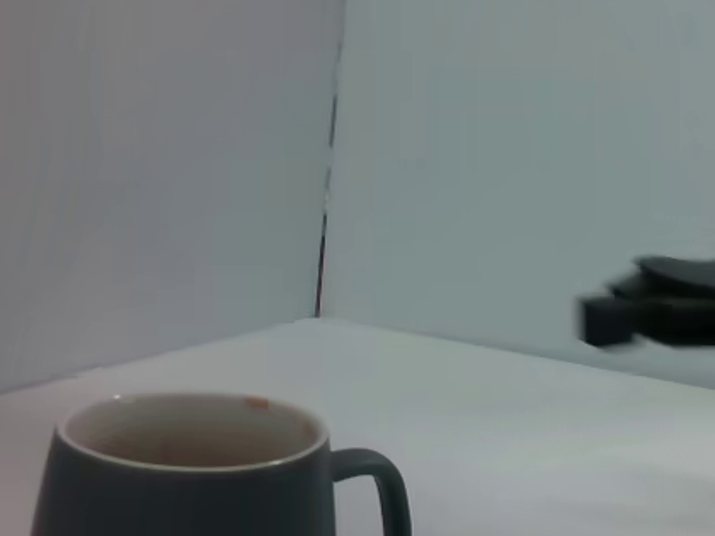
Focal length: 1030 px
Input: Depth of the point at (x=591, y=206) from the viewer?
Output: About 816 mm from the camera.
Input: Can you estimate how far the point at (x=591, y=206) is from the point at (x=656, y=109)?
Output: Close to 90 mm.
Input: How far is the point at (x=511, y=218) from where the picture was taken?
Output: 846 mm or so.
Input: Please tell me the depth of the point at (x=159, y=85) as seen from the camera.
Output: Approximately 703 mm.
Input: Where along the depth axis is the point at (x=656, y=109), counting from the camera?
Output: About 787 mm.
Input: Taking the point at (x=169, y=36) as the reference, how far behind it is the point at (x=400, y=347) in depth?
Output: By about 133 mm.
Input: Under 650 mm from the camera, the point at (x=165, y=458)? (yes/no)
Output: Yes
